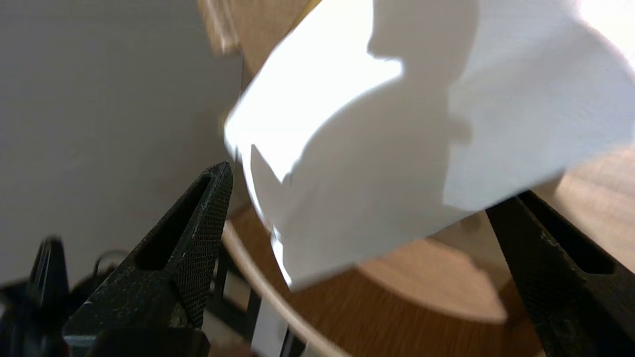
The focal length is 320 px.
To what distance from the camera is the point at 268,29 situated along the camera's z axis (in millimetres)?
209
